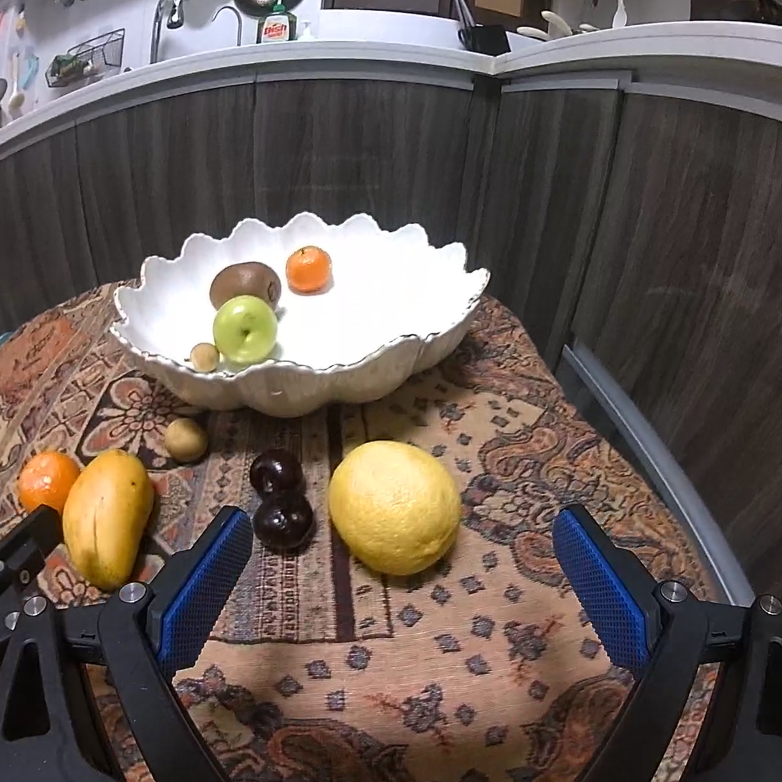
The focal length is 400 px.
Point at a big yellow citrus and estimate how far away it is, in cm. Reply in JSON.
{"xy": [394, 507], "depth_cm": 14.3}
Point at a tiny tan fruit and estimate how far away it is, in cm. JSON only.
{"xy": [205, 357], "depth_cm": 24.6}
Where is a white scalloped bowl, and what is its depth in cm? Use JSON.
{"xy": [371, 378], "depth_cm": 20.3}
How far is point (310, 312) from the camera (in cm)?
34.5
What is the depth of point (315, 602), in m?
0.155
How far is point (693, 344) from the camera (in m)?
0.270
